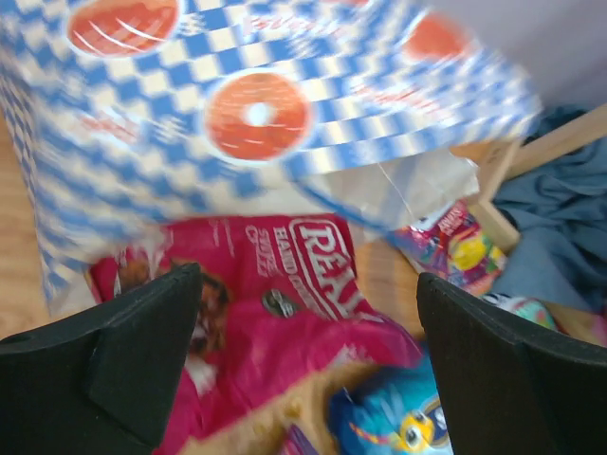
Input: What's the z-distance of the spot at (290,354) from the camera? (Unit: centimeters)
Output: 24.3 centimeters
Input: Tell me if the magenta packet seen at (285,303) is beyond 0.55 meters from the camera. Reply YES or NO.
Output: NO
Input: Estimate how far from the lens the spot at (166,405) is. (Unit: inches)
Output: 4.6 inches
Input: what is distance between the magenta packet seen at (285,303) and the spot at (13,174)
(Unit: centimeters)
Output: 24.5 centimeters
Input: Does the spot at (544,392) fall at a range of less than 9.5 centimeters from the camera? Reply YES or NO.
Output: YES
